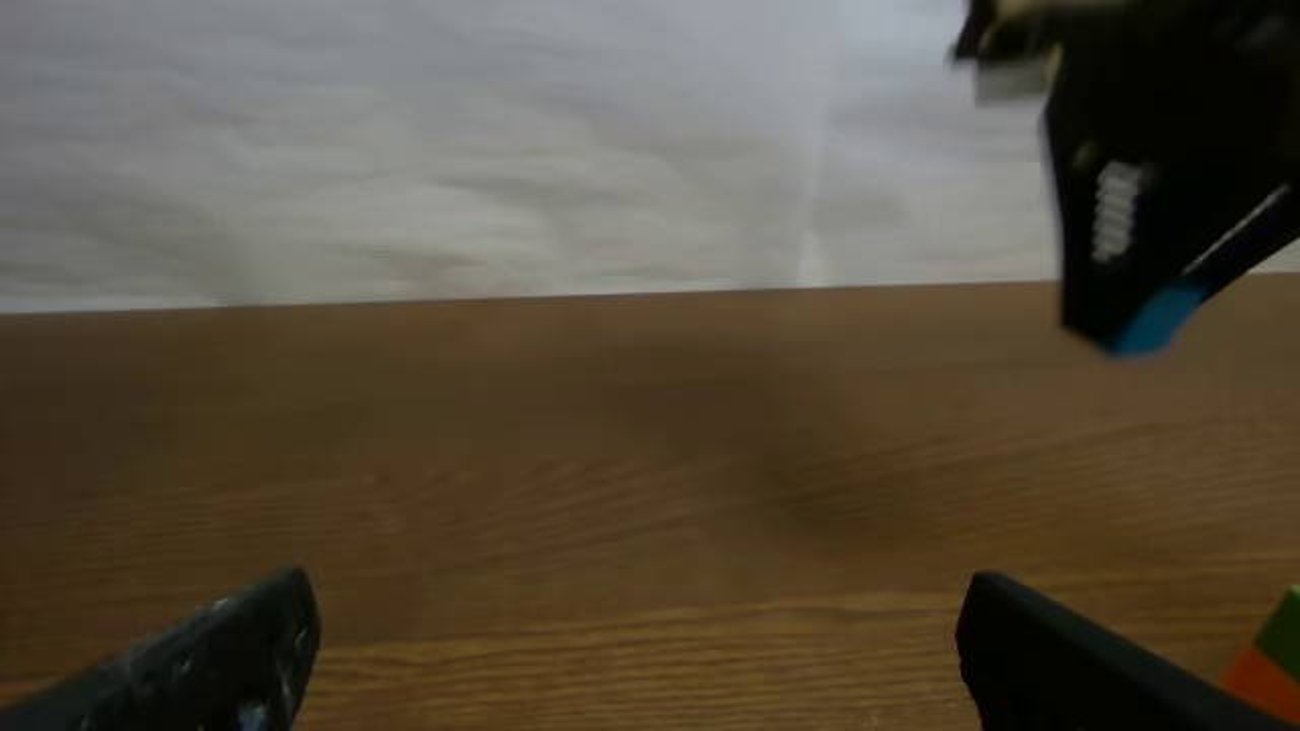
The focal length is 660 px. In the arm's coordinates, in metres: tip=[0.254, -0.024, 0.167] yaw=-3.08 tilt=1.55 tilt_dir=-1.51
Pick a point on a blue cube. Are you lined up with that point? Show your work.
Blue cube: at (1164, 321)
Going straight down, the gripper lands: below the image
Gap right in the image ≈ 0.165 m
Gap up in the image ≈ 0.136 m
Image right, in the arm's axes = (cos(yaw), sin(yaw)) = (cos(-3.08), sin(-3.08)) = (-0.998, -0.062)
Image up, in the arm's axes = (-sin(yaw), cos(yaw)) = (0.062, -0.998)
Move = gap right × image right + gap up × image up = 0.165 × (-0.998, -0.062) + 0.136 × (0.062, -0.998) = (-0.156, -0.146) m
New position = tip + move = (0.254, -0.024) + (-0.156, -0.146) = (0.098, -0.170) m
Distance to move = √((-0.156)² + (-0.146)²) = 0.214 m
Lined up (within 0.02 m)? 0.214 ≥ 0.02, so no
